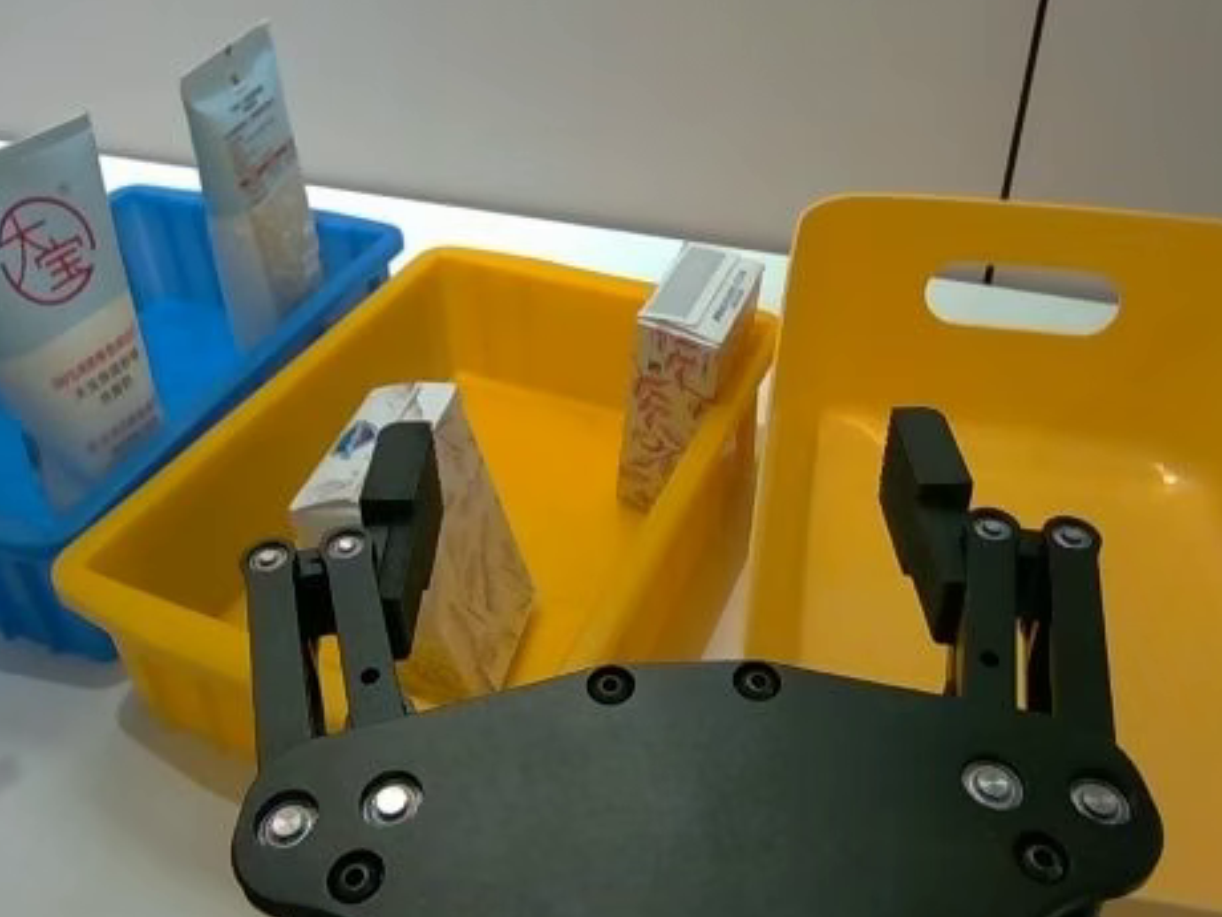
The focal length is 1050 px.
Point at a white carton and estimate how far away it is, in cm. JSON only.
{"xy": [697, 320], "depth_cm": 38.8}
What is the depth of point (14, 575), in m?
0.364
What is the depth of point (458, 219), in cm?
69.2
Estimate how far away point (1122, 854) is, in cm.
10.2
